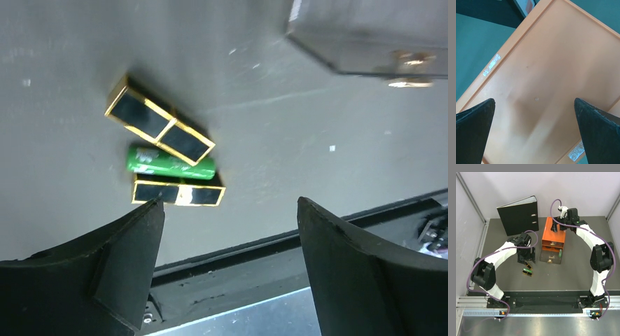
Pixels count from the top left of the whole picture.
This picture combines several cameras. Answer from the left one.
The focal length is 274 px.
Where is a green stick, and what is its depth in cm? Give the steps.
Pixel: (170, 162)
Edge pixels: (127, 157), (216, 167)
Apparent size = sqrt((216 - 127)**2 + (167 - 157)**2) = 90 px
Real size ~ 6.8 cm
Distance = focal length * real size / apparent size = 274 * 6.8 / 90 = 20.7 cm
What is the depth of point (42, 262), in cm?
6.3
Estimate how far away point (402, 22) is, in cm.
20.3
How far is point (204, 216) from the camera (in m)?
0.282
